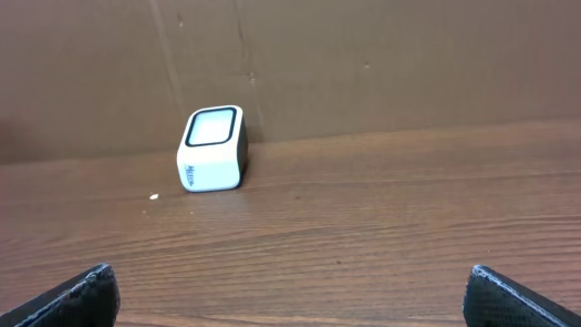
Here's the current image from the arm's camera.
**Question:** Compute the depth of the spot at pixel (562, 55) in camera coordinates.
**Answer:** 52.3 cm

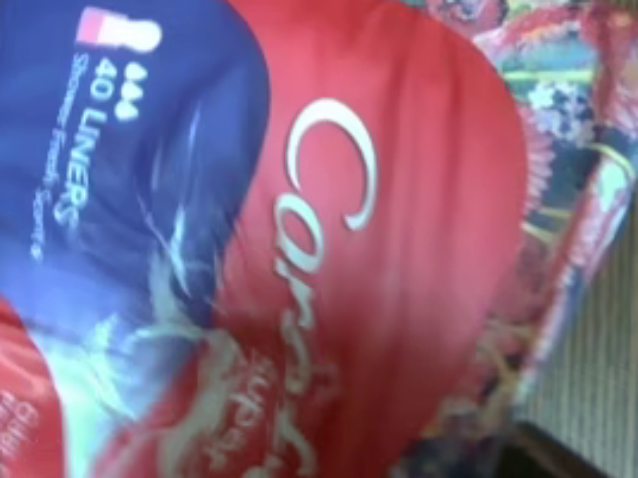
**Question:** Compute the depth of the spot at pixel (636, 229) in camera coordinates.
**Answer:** 20.9 cm

